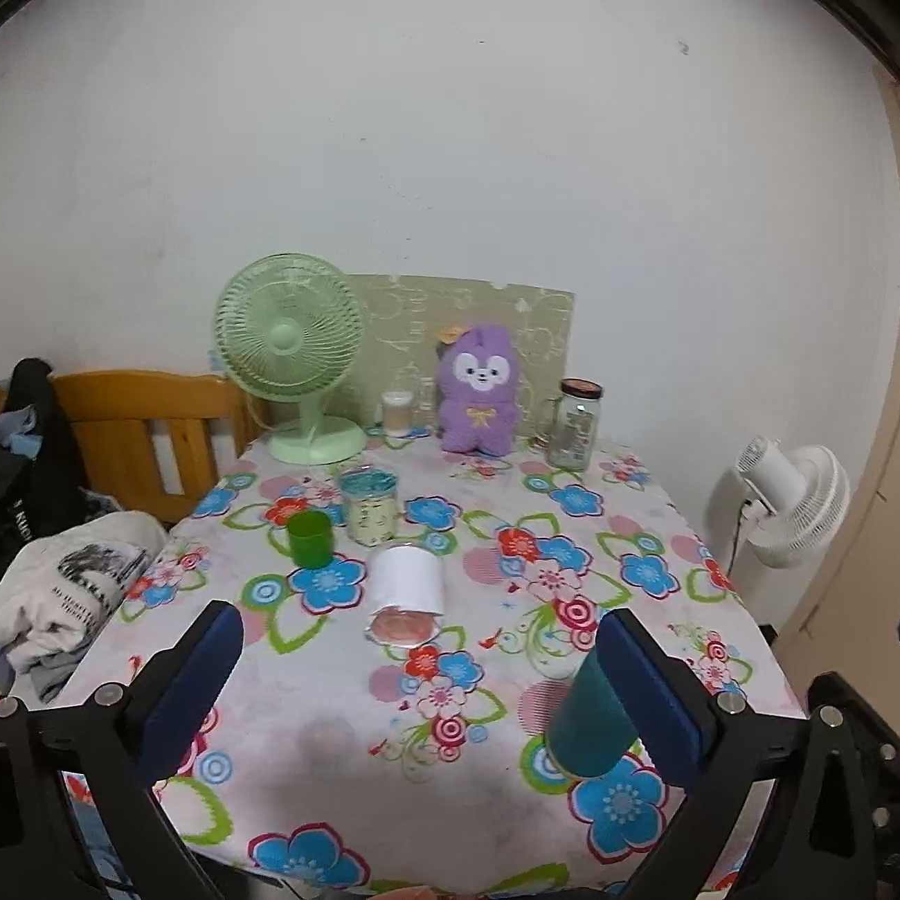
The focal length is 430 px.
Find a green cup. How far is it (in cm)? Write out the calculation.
Position in the image: (309, 529)
Opposite edges: (289, 543), (333, 535)
Apparent size = sqrt((333 - 289)**2 + (543 - 535)**2) = 45 px
Actual size ~ 4.8 cm
Distance from the camera = focal length * actual size / apparent size = 430 * 4.8 / 45 = 45.9 cm
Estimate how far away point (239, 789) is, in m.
0.227
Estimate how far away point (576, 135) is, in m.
0.529
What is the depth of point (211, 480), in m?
0.858
